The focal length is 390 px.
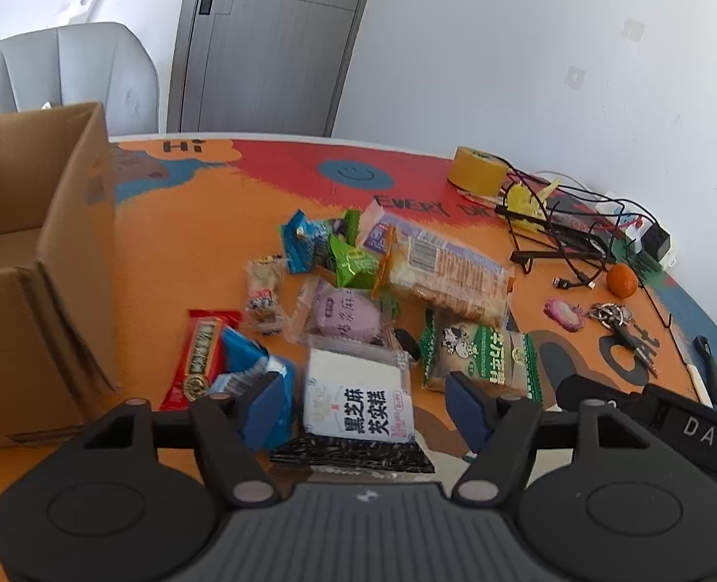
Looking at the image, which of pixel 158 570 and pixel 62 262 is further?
pixel 62 262

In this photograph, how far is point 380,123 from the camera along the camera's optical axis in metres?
1.467

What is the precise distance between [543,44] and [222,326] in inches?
38.48

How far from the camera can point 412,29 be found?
3.923ft

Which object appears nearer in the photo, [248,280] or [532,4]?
[248,280]

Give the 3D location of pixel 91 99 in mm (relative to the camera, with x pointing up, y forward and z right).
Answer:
(429, 630, -605)

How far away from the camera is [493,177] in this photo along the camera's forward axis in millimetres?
480

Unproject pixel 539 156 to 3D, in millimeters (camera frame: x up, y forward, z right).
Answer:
(322, 808, 432)

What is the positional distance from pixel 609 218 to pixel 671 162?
180 millimetres

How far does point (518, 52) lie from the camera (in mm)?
798

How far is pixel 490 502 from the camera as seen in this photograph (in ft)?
0.184

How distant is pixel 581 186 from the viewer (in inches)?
27.84

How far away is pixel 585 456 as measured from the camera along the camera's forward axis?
0.208 feet

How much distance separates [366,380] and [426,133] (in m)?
1.199

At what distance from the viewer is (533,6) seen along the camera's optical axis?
0.716 m

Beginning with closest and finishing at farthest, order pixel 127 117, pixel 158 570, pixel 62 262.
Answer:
pixel 158 570
pixel 62 262
pixel 127 117

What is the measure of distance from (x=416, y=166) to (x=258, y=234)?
31.6 centimetres

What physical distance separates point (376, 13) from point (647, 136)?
137.1cm

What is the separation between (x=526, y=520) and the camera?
50 mm

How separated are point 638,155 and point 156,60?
1.805 meters

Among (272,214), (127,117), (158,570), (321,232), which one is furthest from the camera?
(127,117)

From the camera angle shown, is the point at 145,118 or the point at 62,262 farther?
the point at 145,118

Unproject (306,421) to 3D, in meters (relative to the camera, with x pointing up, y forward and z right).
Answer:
(-0.053, 0.148, -0.021)
